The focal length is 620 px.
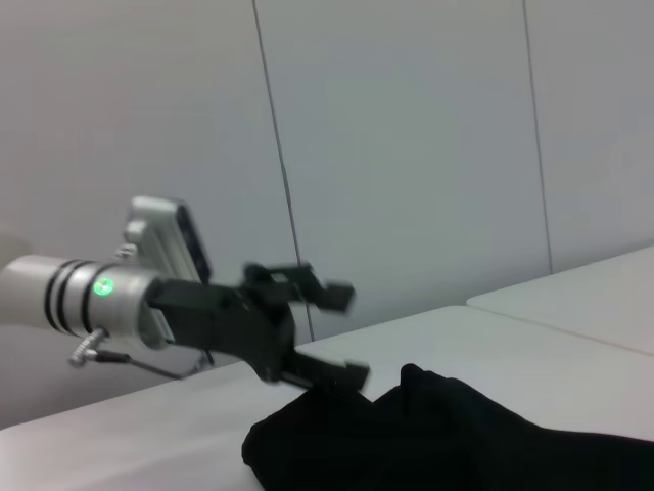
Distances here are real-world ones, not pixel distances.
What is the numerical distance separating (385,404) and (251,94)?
462 millimetres

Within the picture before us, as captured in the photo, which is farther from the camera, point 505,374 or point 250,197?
point 250,197

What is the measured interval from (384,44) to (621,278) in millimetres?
462

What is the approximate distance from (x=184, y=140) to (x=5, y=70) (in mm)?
209

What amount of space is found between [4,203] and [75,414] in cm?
25.7

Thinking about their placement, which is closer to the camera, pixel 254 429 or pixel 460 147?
pixel 254 429

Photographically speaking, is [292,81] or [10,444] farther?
[292,81]

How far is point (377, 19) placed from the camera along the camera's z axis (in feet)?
2.786

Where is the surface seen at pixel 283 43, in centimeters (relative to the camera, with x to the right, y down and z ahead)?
(-6.5, -26.5, 80.9)

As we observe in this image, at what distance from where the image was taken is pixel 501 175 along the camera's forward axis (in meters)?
0.944

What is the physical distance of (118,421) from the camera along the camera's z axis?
0.644 metres

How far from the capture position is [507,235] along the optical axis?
96.2cm

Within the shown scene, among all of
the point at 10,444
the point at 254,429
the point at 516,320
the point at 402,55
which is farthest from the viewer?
the point at 402,55

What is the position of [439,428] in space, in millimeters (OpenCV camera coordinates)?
(80, 137, 469)

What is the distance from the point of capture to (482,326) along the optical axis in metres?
0.753

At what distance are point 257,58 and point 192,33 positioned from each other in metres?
0.084

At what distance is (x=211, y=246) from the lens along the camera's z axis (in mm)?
809

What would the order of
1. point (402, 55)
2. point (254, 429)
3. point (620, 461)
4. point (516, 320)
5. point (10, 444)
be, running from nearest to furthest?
point (620, 461) → point (254, 429) → point (10, 444) → point (516, 320) → point (402, 55)

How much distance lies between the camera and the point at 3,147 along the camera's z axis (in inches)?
28.22

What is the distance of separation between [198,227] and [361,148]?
9.80 inches

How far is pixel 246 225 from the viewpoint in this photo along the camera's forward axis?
82.3 centimetres

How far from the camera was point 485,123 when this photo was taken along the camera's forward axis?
0.924 meters

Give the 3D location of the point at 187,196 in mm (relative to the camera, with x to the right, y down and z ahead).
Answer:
(-187, -64, 792)
